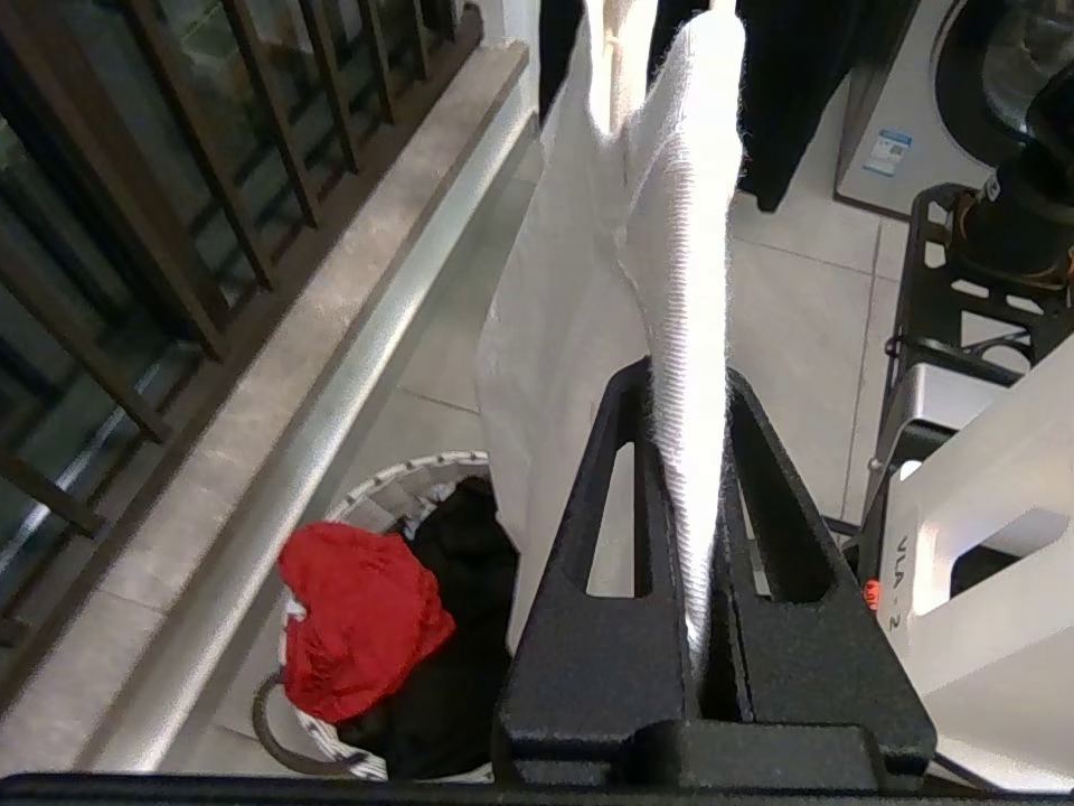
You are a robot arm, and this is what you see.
farther of the laundry basket and the red cloth: laundry basket
the red cloth physical width (mm): 174
